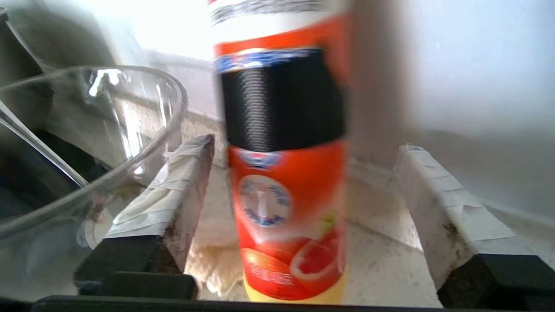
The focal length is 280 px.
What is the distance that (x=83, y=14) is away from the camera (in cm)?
28.3

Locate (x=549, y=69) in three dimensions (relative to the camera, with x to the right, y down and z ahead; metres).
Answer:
(0.109, -0.036, 0.111)

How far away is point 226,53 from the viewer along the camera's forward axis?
10.2 cm

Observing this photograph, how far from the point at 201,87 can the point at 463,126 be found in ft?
0.63

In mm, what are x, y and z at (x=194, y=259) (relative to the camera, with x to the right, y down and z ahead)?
(-48, 58, 160)

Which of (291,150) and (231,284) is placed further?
(231,284)

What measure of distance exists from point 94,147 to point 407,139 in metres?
0.28

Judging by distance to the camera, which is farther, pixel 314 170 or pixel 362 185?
pixel 362 185

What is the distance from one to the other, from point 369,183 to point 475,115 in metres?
0.07

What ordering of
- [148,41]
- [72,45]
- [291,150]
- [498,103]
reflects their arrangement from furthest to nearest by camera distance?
[72,45] > [148,41] > [498,103] > [291,150]

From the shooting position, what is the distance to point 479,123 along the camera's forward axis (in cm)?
13.5

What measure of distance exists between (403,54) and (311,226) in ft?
0.32

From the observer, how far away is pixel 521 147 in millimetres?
130

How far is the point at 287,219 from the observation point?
0.11 metres

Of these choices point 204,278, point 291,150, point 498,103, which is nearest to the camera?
point 291,150

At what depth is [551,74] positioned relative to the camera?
0.11 metres

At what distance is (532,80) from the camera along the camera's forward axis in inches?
4.54

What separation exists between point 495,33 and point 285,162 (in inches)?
4.05

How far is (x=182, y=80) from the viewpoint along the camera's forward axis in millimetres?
249

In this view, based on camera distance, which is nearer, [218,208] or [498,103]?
[498,103]

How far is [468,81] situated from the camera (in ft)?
0.42

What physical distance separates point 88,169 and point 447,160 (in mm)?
286

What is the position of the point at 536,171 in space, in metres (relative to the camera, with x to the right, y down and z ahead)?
(0.122, 0.006, 0.131)
